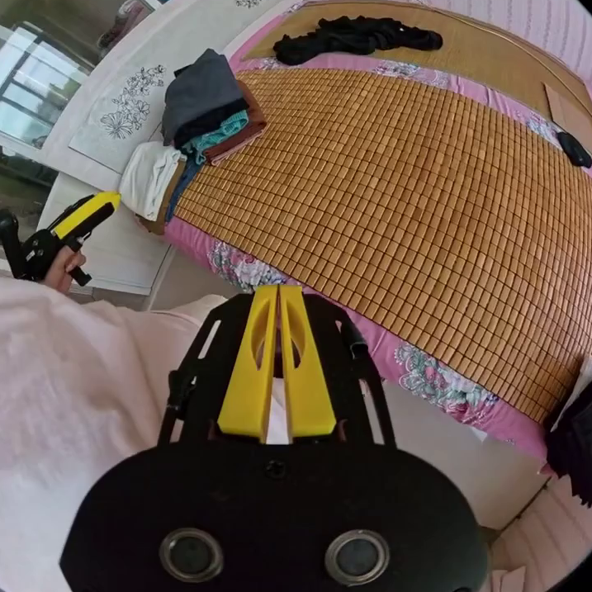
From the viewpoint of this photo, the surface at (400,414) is 35.8 in away.
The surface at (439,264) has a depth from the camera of 19.5 in.
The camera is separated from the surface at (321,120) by 24.9 in.
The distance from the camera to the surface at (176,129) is 21.9 in.
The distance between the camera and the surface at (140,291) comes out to 54.0 in.
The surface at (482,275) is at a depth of 17.9 in.
